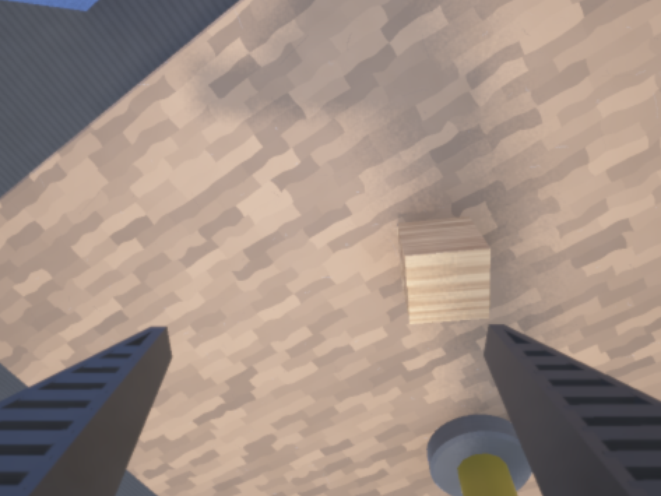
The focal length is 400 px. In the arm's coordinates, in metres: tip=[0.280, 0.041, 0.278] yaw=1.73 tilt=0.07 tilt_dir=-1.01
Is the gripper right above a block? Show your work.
Block: at (445, 270)
Going straight down, the gripper lands at: (344, 166)
Offset right in the image ≈ 0.063 m
Offset up in the image ≈ -0.050 m
Image right, in the arm's axes = (cos(yaw), sin(yaw)) = (cos(1.73), sin(1.73)) = (-0.159, 0.987)
Image up, in the arm's axes = (-sin(yaw), cos(yaw)) = (-0.987, -0.159)
Move = offset right · image right + offset up · image up = 0.063 · (-0.159, 0.987) + (-0.050) · (-0.987, -0.159) = (0.039, 0.070) m
Goal = tip + move = (0.280, 0.041) + (0.039, 0.070) = (0.319, 0.111) m
Distance to move = √(0.039² + 0.070²) = 0.080 m
Lined up (within 0.02 m)? 0.080 ≥ 0.02, so no
